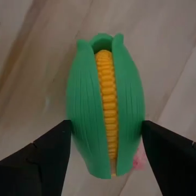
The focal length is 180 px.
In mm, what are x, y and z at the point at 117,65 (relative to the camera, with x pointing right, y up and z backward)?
(11, 18, -100)

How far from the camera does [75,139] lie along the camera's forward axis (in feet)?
0.341

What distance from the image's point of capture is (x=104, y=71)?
99 mm

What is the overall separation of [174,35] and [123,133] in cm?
11.1

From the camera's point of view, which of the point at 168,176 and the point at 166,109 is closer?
the point at 168,176

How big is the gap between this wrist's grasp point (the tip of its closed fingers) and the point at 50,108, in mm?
45

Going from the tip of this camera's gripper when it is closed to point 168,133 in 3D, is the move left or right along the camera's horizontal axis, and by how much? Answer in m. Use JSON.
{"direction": "right", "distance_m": 0.029}

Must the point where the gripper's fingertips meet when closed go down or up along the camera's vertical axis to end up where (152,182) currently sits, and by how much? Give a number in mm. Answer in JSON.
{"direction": "down", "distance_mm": 70}

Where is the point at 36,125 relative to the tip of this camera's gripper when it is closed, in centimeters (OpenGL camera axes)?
(-5.0, 0.1, -1.5)

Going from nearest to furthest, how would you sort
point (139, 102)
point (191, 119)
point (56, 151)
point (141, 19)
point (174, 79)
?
point (56, 151), point (139, 102), point (141, 19), point (174, 79), point (191, 119)

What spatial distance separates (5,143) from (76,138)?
0.055 meters

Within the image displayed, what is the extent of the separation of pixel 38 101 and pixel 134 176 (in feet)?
0.399

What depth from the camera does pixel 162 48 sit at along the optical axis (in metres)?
0.157

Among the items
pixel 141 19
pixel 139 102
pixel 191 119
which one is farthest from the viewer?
pixel 191 119

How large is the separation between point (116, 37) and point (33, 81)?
62 mm

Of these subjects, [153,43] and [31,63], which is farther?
[153,43]

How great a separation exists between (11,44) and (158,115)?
139 millimetres

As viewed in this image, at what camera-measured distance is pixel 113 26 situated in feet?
0.439

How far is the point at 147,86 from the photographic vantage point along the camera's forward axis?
160mm

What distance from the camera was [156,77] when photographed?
0.161 metres

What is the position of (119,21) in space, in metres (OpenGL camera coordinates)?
(0.016, 0.058, -0.135)

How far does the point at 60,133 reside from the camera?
3.35 inches

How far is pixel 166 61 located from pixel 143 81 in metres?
0.030

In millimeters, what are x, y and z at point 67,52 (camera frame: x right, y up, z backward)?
(-21, 32, -123)

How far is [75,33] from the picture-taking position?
12.3 cm

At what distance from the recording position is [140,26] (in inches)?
5.64

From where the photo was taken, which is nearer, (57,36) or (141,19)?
(57,36)
